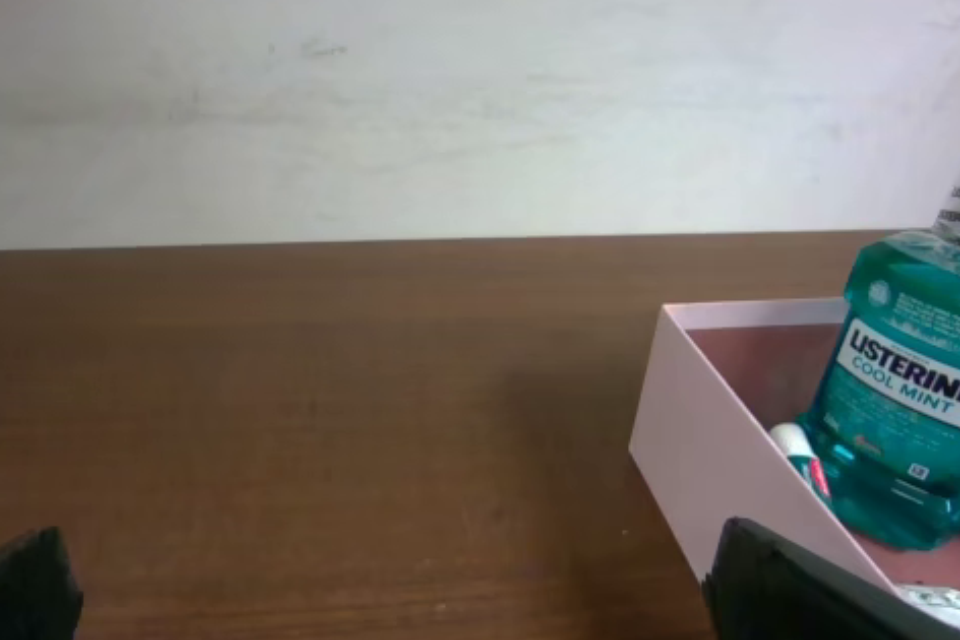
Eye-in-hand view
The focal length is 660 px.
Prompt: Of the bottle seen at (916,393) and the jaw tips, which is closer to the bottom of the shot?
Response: the jaw tips

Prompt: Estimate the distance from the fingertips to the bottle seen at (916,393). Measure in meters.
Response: 0.283 m

